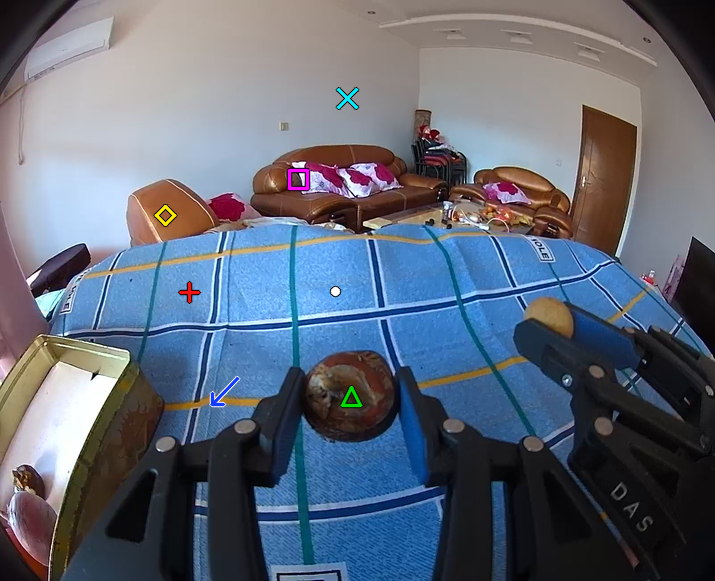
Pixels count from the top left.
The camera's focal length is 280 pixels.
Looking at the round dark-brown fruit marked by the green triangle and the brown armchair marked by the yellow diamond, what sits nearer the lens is the round dark-brown fruit.
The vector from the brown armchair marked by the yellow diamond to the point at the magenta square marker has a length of 148.2cm.
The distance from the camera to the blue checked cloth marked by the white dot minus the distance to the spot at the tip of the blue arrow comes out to 7.7cm.
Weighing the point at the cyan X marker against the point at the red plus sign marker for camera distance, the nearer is the point at the red plus sign marker.
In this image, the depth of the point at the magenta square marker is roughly 216.3cm.
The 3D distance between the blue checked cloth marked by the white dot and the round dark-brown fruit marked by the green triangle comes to 15.5cm.
